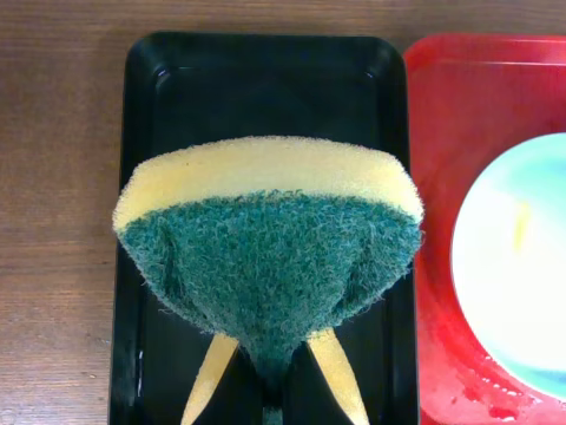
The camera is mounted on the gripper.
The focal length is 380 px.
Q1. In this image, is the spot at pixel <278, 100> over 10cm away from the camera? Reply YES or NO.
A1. YES.

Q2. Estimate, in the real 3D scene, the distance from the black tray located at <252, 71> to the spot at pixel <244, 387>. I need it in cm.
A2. 26.2cm.

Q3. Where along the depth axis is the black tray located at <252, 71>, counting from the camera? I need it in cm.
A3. 28.9cm.

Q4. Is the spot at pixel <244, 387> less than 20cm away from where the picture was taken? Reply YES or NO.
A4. YES.

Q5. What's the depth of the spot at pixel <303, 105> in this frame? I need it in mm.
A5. 290mm.

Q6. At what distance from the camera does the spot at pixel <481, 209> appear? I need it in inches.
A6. 11.2in.

